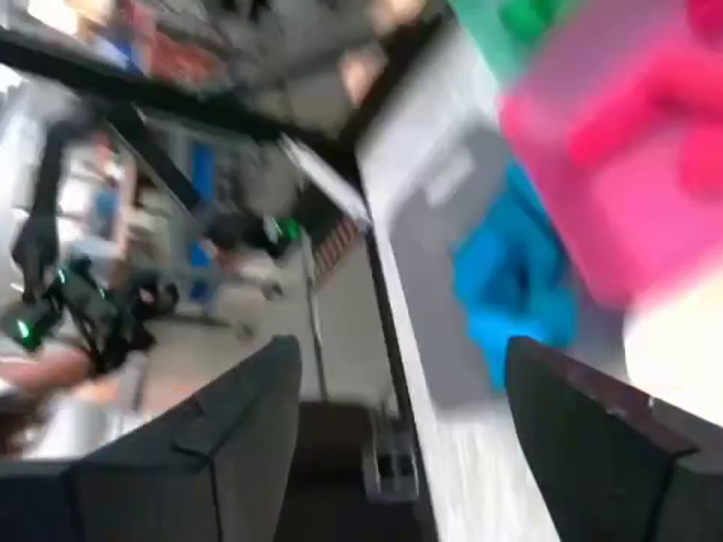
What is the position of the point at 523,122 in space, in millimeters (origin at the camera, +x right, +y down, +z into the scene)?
(122, -112, 370)

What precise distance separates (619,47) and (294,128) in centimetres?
42.7

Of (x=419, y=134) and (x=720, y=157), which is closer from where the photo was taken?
(x=720, y=157)

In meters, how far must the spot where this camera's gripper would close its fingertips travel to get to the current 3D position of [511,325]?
0.283

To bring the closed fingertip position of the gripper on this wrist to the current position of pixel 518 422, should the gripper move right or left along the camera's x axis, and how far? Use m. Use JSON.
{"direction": "right", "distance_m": 0.022}

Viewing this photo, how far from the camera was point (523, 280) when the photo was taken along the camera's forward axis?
1.292 feet

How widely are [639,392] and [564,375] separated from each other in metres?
0.011

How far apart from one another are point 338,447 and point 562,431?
44.2 cm

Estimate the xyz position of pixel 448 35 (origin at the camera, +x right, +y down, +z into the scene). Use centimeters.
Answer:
(10.0, -27.4, 56.8)

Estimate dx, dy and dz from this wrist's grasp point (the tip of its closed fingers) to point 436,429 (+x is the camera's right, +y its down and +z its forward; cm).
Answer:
(6.3, 13.7, 37.1)

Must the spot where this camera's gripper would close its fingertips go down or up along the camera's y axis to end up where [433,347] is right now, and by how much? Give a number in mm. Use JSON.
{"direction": "down", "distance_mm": 59}

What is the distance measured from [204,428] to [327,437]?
456mm

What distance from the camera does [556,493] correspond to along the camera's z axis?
84 millimetres

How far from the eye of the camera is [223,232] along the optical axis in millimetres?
792

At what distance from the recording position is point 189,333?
310.8cm

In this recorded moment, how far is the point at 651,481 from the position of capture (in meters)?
0.061

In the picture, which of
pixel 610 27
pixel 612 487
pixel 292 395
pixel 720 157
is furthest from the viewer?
pixel 610 27

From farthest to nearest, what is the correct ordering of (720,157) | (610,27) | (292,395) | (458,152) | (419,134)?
(419,134), (458,152), (610,27), (720,157), (292,395)

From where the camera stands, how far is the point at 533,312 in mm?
364

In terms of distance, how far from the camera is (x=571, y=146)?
0.373 meters

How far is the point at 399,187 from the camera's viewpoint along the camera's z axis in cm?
60.6

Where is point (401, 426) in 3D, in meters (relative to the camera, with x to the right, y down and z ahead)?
(0.042, 0.164, 0.517)

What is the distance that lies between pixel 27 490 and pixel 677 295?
0.273m

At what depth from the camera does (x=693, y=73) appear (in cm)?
29.0

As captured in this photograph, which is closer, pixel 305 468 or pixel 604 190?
pixel 604 190

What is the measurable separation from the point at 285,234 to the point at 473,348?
47.4 cm

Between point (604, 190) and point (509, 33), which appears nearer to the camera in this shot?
point (604, 190)
